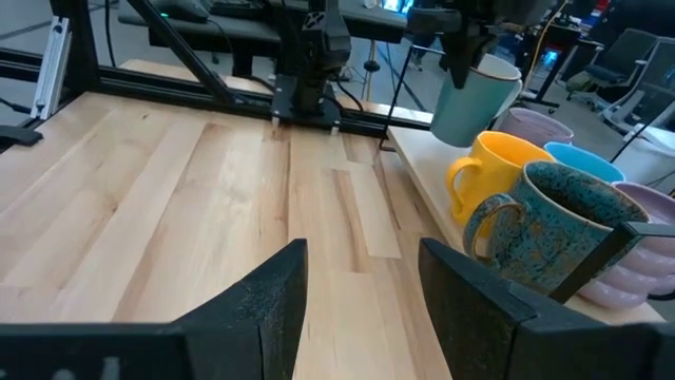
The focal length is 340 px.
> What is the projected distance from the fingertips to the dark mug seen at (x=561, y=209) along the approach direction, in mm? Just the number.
138
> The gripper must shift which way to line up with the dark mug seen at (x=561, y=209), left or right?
right
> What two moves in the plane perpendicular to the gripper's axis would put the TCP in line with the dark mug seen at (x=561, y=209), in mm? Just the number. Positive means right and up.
159, -46
